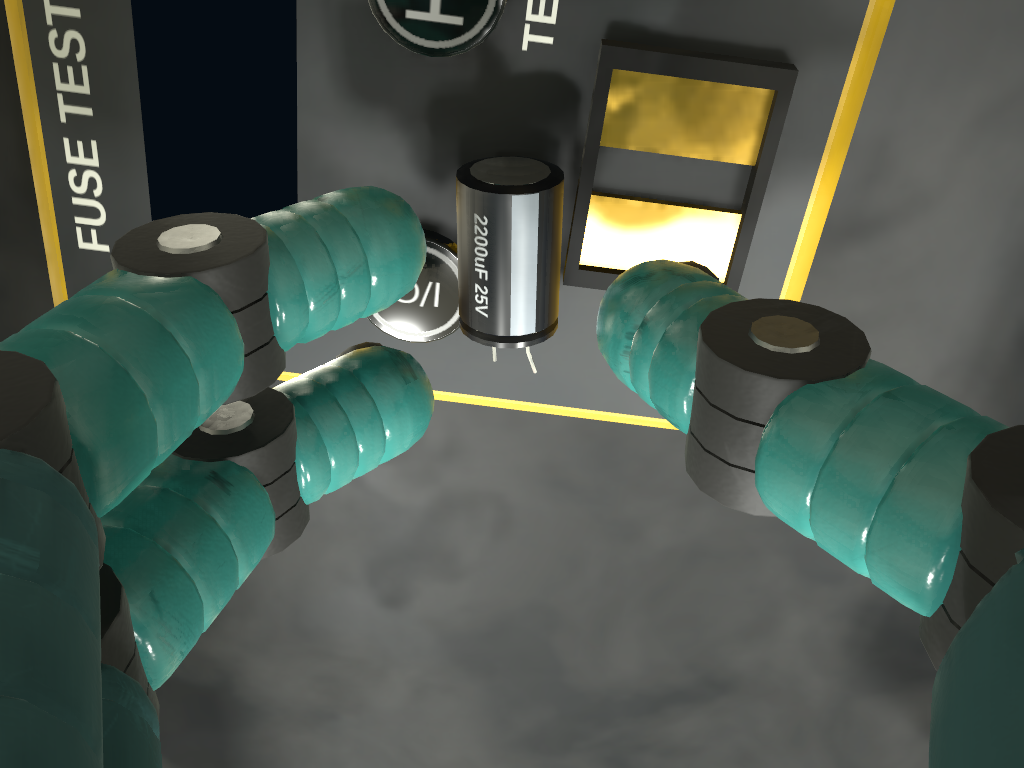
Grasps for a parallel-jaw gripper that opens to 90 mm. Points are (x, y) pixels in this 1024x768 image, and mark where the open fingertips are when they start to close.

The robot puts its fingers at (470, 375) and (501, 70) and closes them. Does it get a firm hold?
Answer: Yes

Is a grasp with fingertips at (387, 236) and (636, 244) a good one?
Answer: Yes

